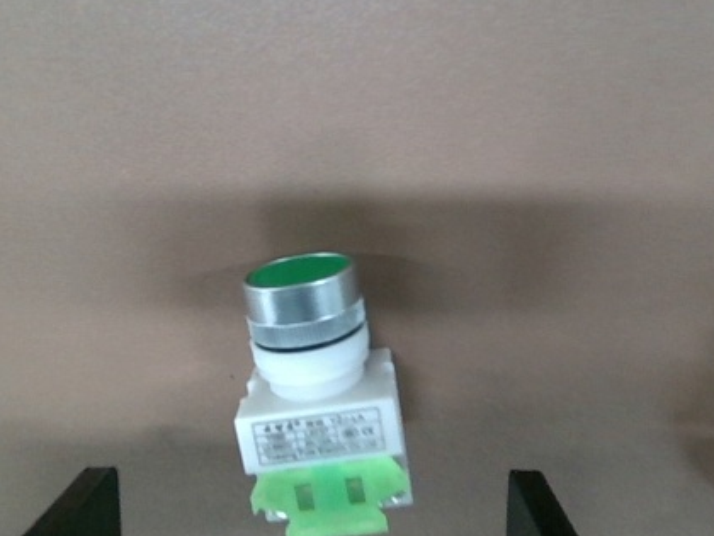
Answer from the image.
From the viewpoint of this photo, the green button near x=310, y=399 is 5.9 inches away.
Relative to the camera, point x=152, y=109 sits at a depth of 6.2 inches.
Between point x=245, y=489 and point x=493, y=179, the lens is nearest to point x=493, y=179.
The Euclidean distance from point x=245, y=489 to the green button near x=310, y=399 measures 2.1 inches.
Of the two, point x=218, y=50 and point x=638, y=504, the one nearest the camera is point x=218, y=50.
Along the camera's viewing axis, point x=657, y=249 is 6.6 inches out.
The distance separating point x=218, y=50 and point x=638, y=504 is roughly 6.6 inches.
